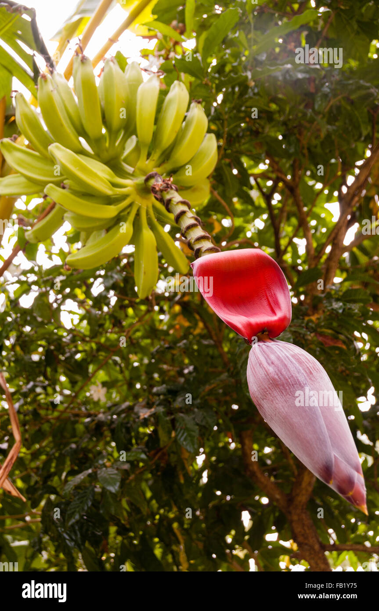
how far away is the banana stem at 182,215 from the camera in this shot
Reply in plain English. From the look of it, the banana stem at 182,215 is 63 centimetres from the camera.
